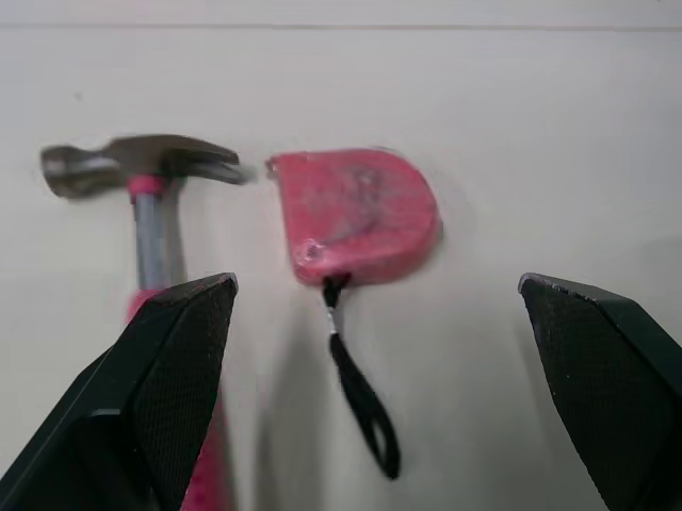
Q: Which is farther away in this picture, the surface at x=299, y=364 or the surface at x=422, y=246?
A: The surface at x=422, y=246
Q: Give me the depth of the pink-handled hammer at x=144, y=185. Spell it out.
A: One hundred sixty-one millimetres
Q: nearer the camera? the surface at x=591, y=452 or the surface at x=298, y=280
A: The surface at x=591, y=452
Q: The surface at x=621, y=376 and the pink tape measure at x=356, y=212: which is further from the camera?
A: The pink tape measure at x=356, y=212
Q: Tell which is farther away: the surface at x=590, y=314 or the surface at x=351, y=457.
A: The surface at x=351, y=457
